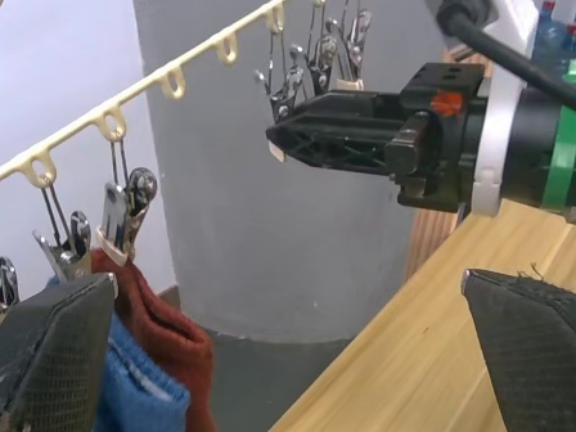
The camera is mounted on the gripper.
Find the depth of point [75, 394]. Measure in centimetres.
7.5
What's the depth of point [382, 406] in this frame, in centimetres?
37.2
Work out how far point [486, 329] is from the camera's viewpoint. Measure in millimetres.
99
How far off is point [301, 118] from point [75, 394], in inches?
7.3
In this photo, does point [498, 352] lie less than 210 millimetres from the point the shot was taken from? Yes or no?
Yes.
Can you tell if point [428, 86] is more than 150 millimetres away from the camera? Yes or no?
Yes.
